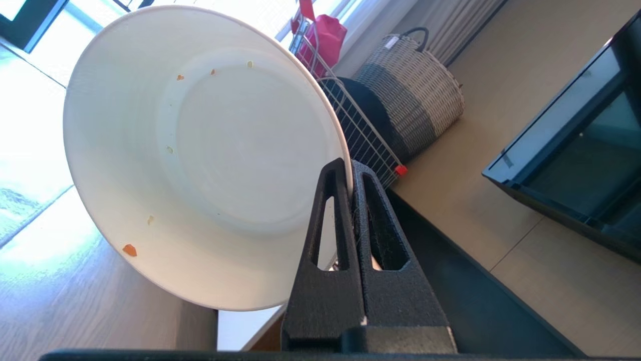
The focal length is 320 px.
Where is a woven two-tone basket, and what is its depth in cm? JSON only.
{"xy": [414, 86], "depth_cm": 104.8}
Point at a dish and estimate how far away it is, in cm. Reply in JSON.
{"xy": [203, 134], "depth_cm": 15.9}
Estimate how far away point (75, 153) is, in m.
0.13
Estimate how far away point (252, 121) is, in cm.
15.2
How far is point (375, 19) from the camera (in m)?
1.23
